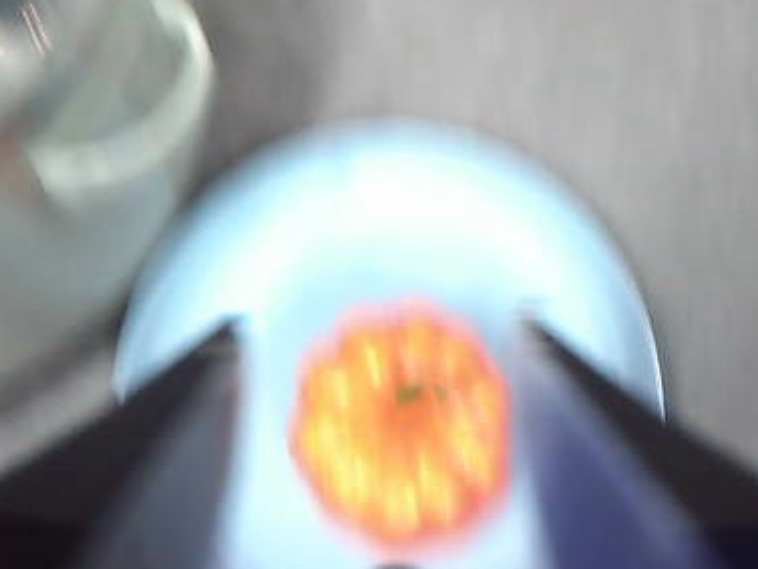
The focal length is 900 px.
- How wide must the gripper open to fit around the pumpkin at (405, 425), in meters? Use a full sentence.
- The physical width of the pumpkin at (405, 425) comes out to 0.072 m.
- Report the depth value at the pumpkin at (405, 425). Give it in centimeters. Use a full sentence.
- Relative to the camera, the pumpkin at (405, 425) sits at a depth of 29.3 cm.
